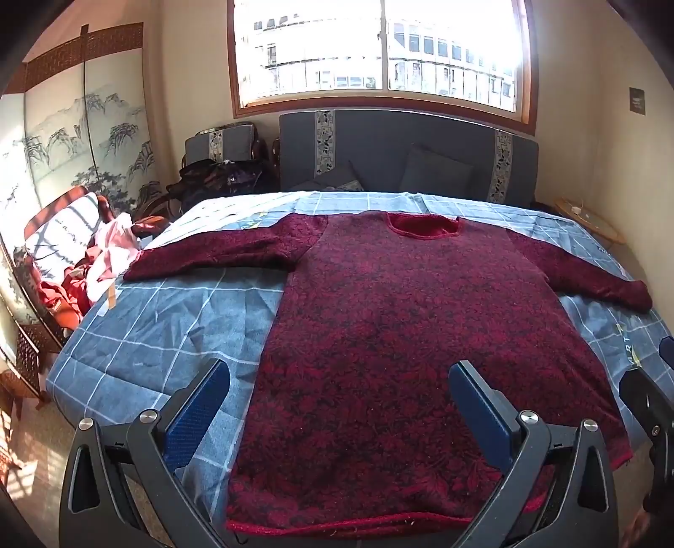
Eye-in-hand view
- the depth at the point at column 249, row 146?
- About 1.39 m.
- Depth estimate for the point at column 315, row 237, please.
- About 0.46 m.
- depth of the point at column 206, row 116
- About 1.41 m.
- From where this photo was taken, how far away is the point at column 492, row 142?
- About 1.11 m.
- Is the point at column 339, row 381 farther from the camera than the point at column 365, row 176?
- No.
- How far does the point at column 415, row 87 lie from the point of view of this shot?
- About 1.27 m.
- Estimate the true distance between the point at column 315, row 237 and the point at column 415, row 87.
- About 1.54 m.
